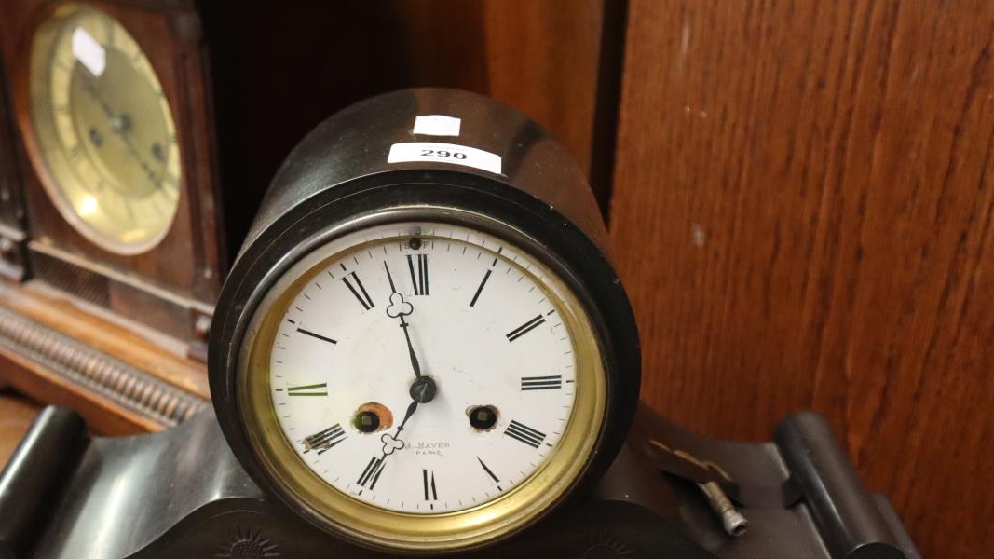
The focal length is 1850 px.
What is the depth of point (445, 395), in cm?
70.7
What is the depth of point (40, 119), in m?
0.987
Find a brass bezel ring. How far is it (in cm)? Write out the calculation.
Location: (415, 524)
Edge pixels: (239, 379), (600, 432)
Size in the image = √((600 - 239)² + (432 - 379)²) = 365 px
Real size ≈ 14.0 cm
Depth = focal length × real size / size in the image = 1850 × 14.0 / 365 = 71.0 cm
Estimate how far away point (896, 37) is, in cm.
82.4
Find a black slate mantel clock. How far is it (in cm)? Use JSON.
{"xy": [429, 551], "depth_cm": 72.5}
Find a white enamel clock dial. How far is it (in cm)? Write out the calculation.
Location: (427, 366)
Edge pixels: (256, 347), (592, 388)
Size in the image = √((592 - 256)² + (388 - 347)²) = 338 px
Real size ≈ 12.8 cm
Depth = focal length × real size / size in the image = 1850 × 12.8 / 338 = 70.1 cm
